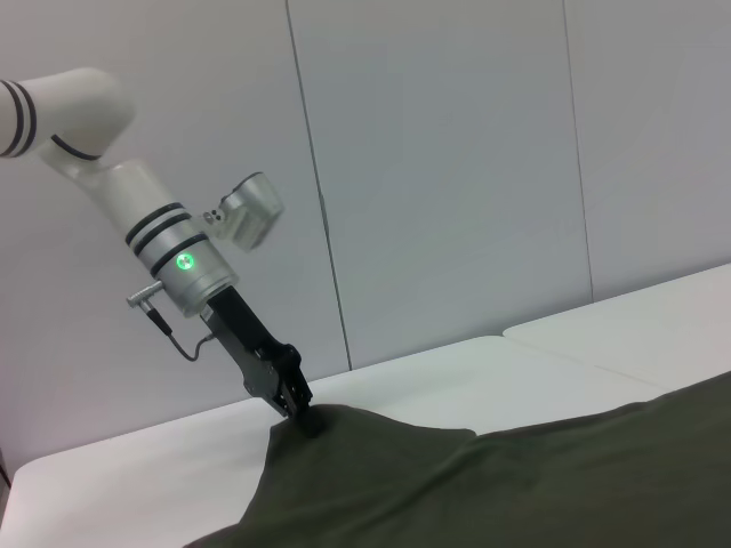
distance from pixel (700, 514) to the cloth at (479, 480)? Approx. 15.0 cm.
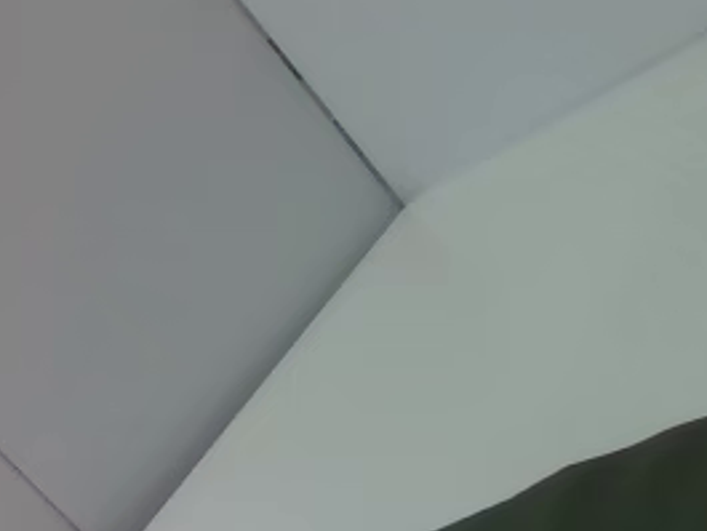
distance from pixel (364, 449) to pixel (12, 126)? Approx. 36.6 cm.
